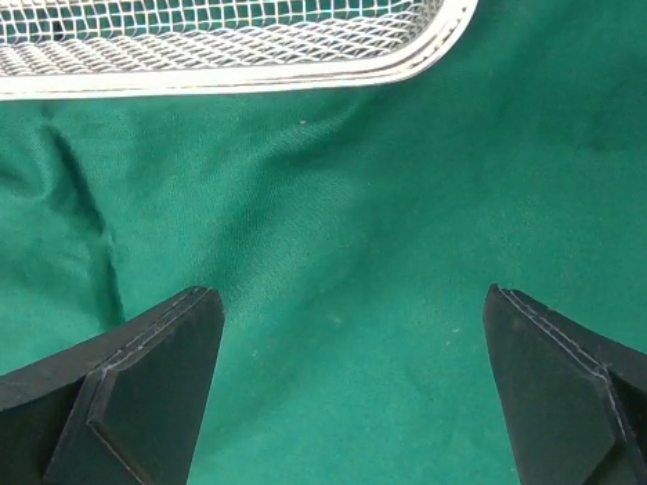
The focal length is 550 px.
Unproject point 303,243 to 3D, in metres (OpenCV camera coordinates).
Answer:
(-0.008, 0.000, 0.235)

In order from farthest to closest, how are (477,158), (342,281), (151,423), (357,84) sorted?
(342,281) → (477,158) → (357,84) → (151,423)

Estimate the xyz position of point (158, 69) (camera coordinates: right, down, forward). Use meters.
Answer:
(-0.045, -0.048, 0.150)

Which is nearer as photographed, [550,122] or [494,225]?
[550,122]

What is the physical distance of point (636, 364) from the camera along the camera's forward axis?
0.282ft

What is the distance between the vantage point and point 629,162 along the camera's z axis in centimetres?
18.7

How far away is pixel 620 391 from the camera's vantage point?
2.97 inches

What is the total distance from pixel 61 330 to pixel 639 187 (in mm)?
279

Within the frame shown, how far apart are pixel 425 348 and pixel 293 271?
7.0 centimetres

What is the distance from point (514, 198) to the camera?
0.204 meters

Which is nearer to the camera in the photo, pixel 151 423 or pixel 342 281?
pixel 151 423

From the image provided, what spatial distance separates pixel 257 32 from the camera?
0.599ft

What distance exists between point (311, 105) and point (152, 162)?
0.244ft

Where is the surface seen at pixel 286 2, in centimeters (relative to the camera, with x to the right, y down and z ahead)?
(-1.3, -8.3, 18.4)

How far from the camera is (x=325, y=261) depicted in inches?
9.31

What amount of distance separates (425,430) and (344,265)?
10.2 cm

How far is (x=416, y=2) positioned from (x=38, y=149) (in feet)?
0.551

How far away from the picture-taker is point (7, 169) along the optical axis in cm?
24.5

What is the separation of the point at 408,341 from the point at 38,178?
180 mm

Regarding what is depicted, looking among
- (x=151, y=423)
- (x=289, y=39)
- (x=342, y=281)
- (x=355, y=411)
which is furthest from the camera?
(x=355, y=411)

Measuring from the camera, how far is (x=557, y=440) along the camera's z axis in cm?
9.8

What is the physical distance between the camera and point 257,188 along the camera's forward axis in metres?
0.226

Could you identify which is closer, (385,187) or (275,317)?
(385,187)
